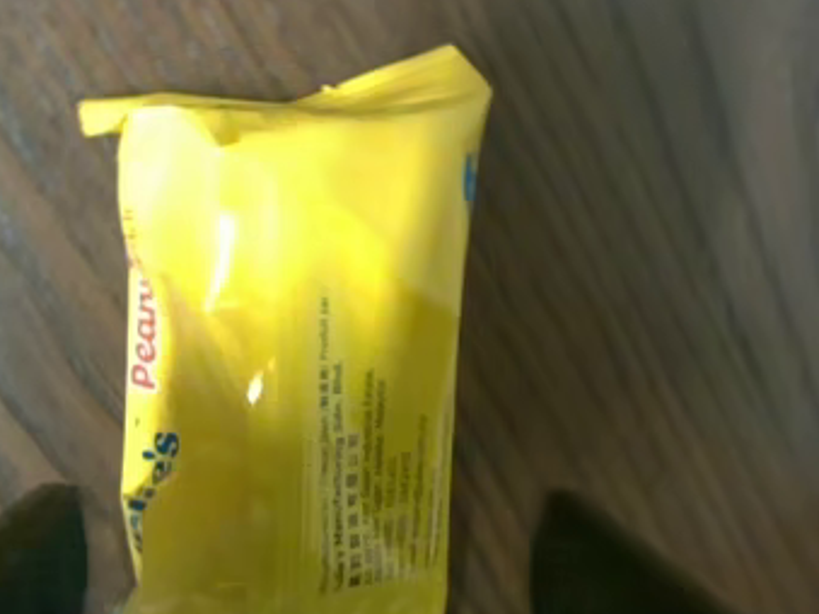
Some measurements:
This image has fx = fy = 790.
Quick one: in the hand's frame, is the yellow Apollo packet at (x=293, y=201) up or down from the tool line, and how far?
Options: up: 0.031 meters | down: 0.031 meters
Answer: up: 0.031 meters
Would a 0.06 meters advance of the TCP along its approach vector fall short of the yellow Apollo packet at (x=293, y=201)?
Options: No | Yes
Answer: No
